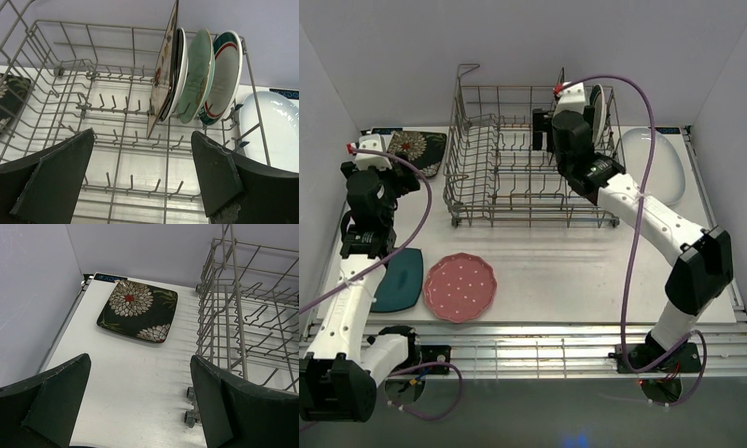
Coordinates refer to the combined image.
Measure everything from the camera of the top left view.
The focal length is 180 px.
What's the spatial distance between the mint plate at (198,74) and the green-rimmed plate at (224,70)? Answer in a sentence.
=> In the real scene, the mint plate at (198,74) and the green-rimmed plate at (224,70) are separated by 5.5 cm, point to point.
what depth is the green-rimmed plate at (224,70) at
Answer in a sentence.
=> The green-rimmed plate at (224,70) has a depth from the camera of 37.1 cm.
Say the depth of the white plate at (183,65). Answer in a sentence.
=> The depth at the white plate at (183,65) is 29.9 cm.
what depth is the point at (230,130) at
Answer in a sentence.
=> Relative to the camera, the point at (230,130) sits at a depth of 47.4 cm.
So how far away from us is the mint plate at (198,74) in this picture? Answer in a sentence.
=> The mint plate at (198,74) sits 36.6 cm from the camera.
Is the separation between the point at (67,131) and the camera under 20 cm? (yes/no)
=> No.
